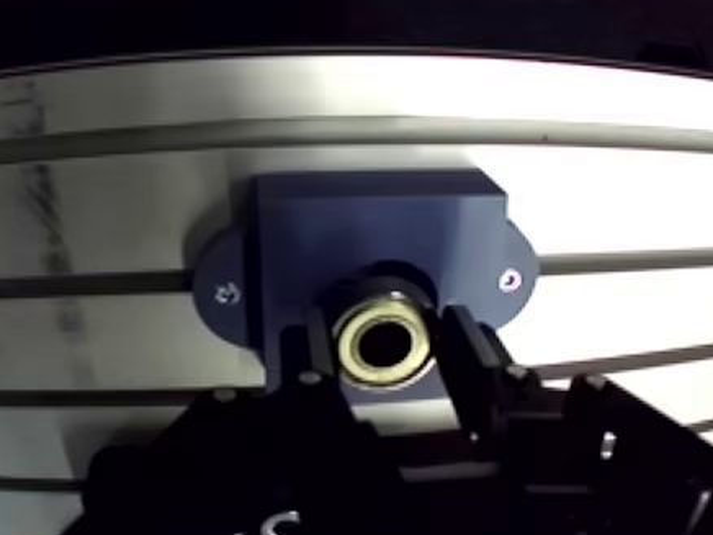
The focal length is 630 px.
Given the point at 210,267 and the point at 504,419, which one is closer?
the point at 504,419

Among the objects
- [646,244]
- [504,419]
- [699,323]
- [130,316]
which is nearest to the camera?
[504,419]

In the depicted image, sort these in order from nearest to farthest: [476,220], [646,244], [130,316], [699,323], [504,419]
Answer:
[504,419]
[476,220]
[130,316]
[646,244]
[699,323]

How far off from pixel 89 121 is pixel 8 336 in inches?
3.50

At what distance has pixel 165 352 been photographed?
218 millimetres

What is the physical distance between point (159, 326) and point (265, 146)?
7.5 cm

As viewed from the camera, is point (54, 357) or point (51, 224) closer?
point (51, 224)

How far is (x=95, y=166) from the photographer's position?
0.603ft

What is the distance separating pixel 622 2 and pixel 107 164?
182 millimetres

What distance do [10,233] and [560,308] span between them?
0.669ft

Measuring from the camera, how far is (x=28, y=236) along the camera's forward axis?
0.189 m

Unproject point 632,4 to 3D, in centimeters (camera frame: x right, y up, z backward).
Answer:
(9.9, 9.1, -19.1)

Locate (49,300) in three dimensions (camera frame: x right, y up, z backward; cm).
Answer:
(-10.7, -1.2, -20.1)

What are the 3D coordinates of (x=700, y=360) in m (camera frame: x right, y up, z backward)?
(0.168, -0.044, -0.269)

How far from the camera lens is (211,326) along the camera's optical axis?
8.07 inches

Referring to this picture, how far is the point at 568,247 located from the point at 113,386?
7.02 inches

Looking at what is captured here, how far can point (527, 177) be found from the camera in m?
0.211

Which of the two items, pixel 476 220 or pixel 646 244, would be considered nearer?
pixel 476 220

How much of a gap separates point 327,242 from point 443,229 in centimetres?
3.5

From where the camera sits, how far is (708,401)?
0.927 feet

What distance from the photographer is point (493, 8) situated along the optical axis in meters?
0.185

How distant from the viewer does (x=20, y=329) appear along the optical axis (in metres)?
0.204

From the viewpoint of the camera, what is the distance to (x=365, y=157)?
0.198 metres
